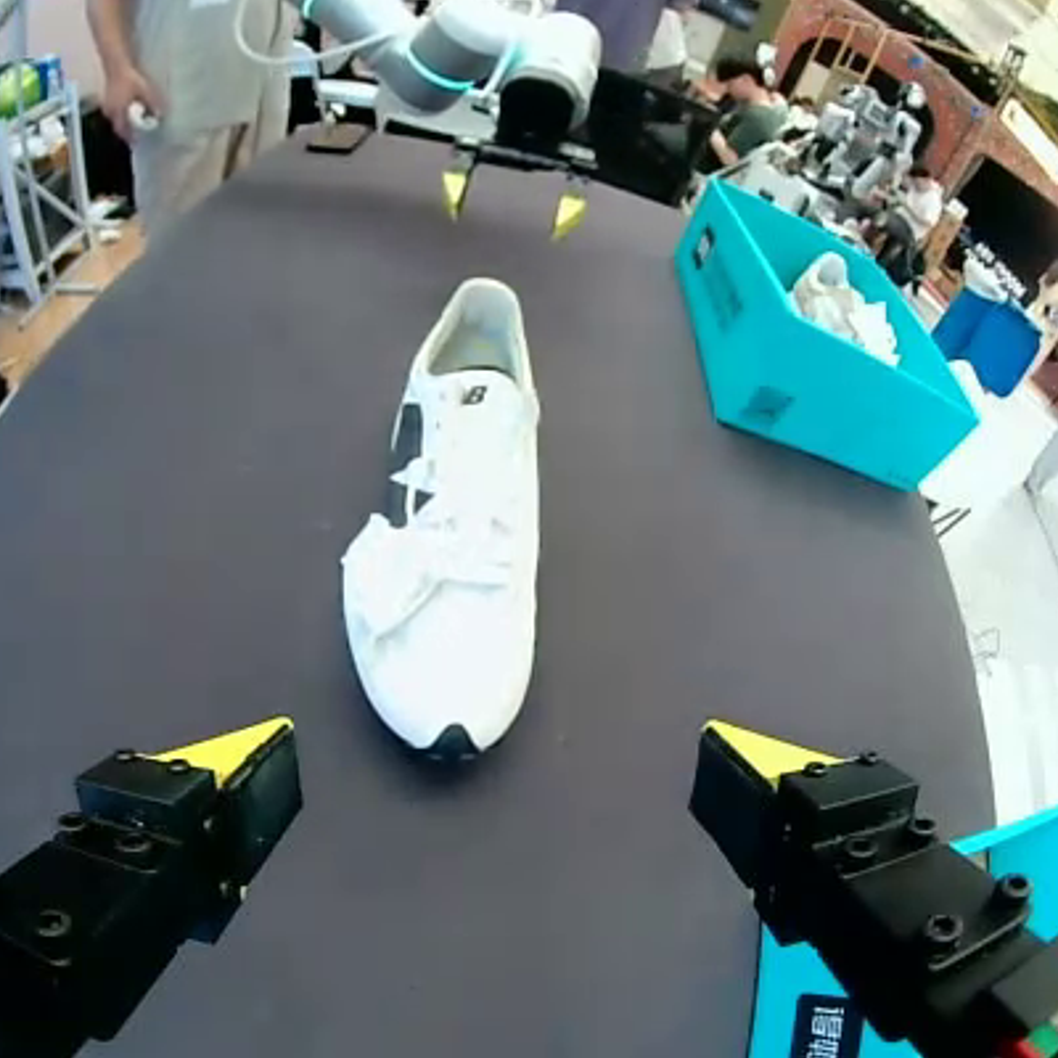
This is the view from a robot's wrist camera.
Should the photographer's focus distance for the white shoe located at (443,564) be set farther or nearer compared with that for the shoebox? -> nearer
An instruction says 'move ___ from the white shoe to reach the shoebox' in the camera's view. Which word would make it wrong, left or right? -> left
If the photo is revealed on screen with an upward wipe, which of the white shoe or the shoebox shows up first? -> the white shoe
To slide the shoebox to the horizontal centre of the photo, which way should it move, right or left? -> left
